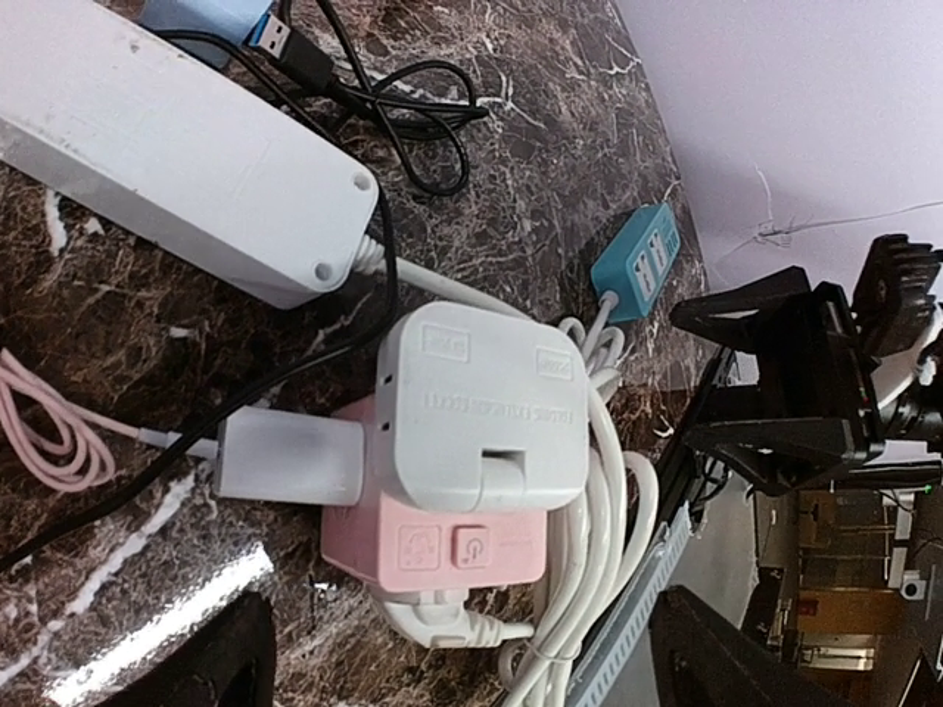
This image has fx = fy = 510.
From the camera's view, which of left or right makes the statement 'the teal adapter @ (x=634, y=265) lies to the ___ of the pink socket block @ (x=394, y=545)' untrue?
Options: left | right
left
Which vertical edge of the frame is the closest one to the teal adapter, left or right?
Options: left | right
right
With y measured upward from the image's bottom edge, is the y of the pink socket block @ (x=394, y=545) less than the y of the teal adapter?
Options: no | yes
yes
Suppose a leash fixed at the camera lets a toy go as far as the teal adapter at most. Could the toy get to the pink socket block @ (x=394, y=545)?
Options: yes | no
yes
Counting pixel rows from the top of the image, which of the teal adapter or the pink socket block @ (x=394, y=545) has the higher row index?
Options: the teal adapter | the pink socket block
the pink socket block
